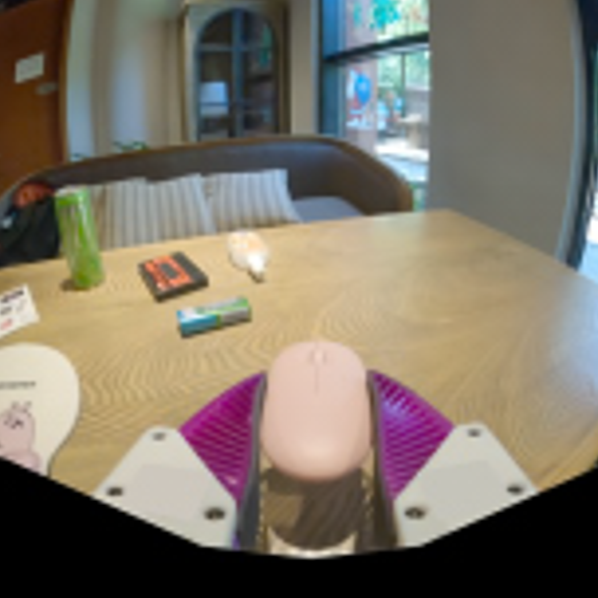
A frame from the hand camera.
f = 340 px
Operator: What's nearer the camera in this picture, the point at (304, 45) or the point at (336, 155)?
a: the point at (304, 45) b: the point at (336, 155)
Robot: b
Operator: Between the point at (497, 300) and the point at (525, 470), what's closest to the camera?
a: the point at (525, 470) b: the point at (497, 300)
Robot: a
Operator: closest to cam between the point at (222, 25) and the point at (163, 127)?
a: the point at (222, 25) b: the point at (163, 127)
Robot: a
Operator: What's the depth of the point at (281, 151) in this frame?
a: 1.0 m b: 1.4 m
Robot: b
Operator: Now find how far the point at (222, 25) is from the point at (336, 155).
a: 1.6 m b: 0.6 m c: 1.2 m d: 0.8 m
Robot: a
